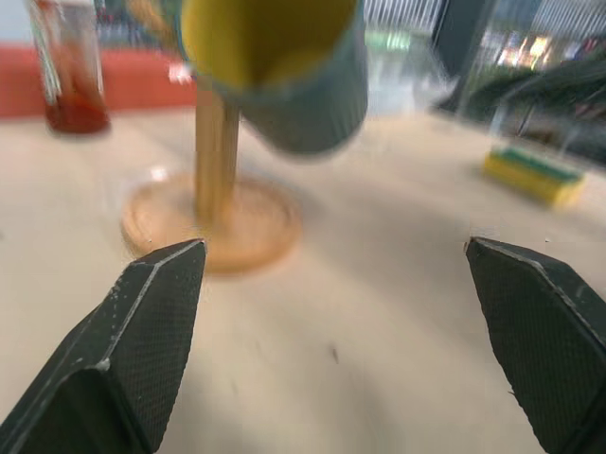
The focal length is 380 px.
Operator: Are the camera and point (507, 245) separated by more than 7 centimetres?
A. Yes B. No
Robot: A. Yes
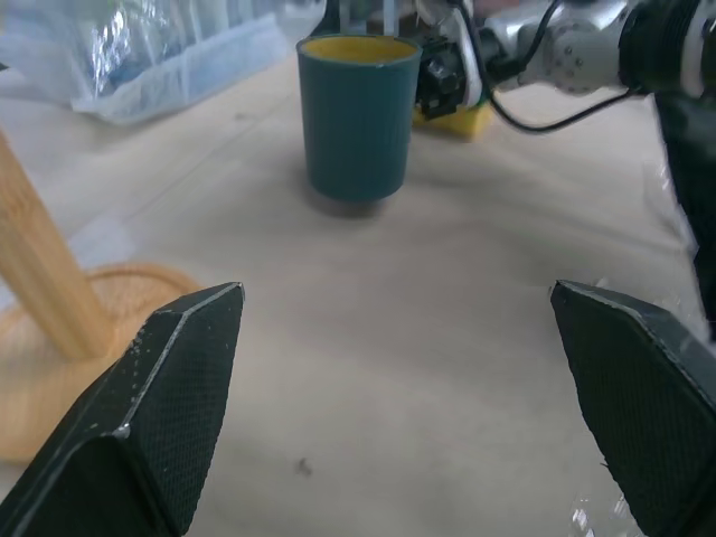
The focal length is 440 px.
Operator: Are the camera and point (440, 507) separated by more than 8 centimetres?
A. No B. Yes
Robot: B. Yes
